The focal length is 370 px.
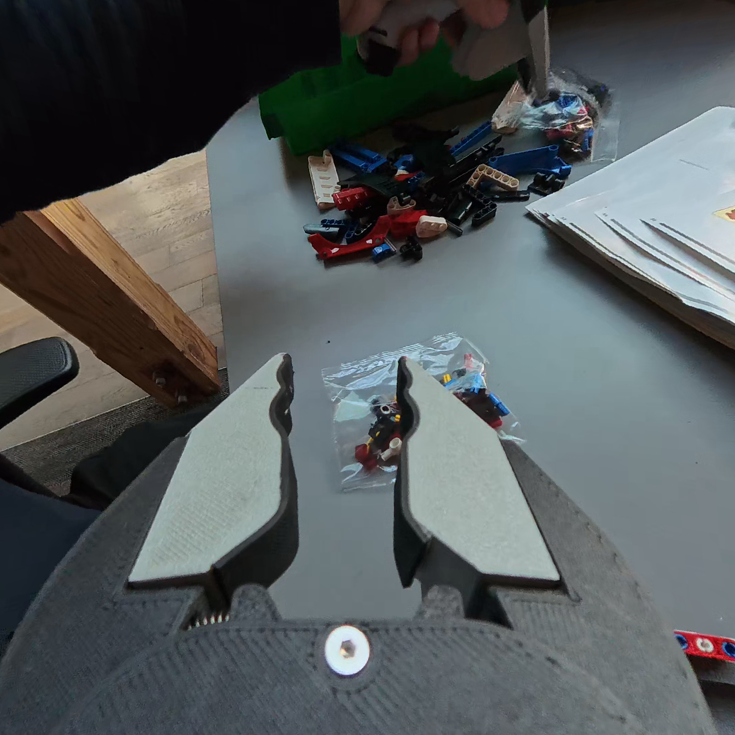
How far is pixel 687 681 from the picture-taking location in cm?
5.0

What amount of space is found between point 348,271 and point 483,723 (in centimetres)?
31.5

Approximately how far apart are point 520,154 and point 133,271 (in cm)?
89.6

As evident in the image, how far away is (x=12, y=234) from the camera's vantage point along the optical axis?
0.65m

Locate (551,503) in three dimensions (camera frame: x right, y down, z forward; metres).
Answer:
(0.038, 0.029, 0.077)

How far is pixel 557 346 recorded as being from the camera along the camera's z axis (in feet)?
0.83

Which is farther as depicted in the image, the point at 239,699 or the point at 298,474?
the point at 298,474

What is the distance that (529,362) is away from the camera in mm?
250

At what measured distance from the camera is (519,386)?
24.2cm

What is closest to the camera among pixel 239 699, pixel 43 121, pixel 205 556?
pixel 239 699

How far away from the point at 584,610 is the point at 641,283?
0.27 m

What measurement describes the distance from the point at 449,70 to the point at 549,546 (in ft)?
1.55

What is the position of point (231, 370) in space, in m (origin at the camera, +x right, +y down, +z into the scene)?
(-0.110, 0.004, 0.290)

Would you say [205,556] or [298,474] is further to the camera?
[298,474]

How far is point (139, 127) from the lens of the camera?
259mm

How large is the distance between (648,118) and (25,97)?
476 millimetres

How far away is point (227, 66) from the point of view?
26.4 centimetres

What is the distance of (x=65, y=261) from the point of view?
71.6 cm

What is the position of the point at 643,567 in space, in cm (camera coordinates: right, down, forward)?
(13.1, 9.7, 17.9)

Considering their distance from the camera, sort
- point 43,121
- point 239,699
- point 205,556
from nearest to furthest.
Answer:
point 239,699 < point 205,556 < point 43,121

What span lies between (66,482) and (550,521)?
4.718 feet

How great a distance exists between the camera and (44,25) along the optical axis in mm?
213

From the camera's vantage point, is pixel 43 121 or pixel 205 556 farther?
pixel 43 121
